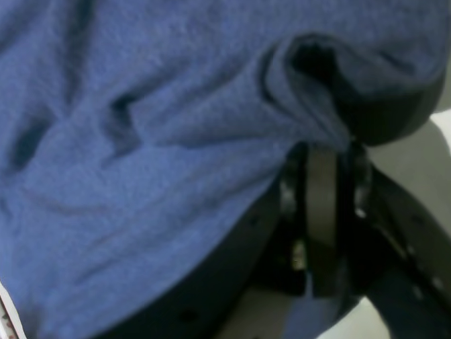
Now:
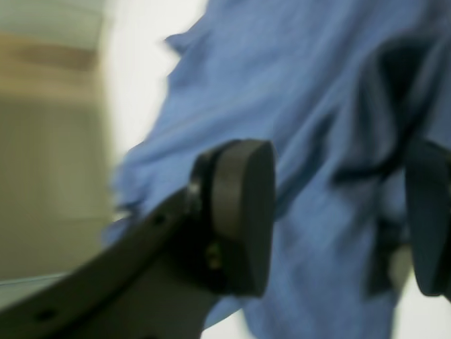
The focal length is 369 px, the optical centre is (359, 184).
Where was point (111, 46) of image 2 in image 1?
out of view
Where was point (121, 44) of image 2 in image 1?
out of view
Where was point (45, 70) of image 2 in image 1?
out of view
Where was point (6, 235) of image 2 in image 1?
out of view
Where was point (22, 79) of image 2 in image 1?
out of view
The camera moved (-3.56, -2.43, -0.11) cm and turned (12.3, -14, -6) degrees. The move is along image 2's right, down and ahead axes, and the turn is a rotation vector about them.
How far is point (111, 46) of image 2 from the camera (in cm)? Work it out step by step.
Match in image 1: out of view, so can't triangulate
Depth ≈ 72.6 cm
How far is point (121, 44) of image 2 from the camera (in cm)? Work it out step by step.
Match in image 1: out of view, so can't triangulate
Depth ≈ 68.0 cm
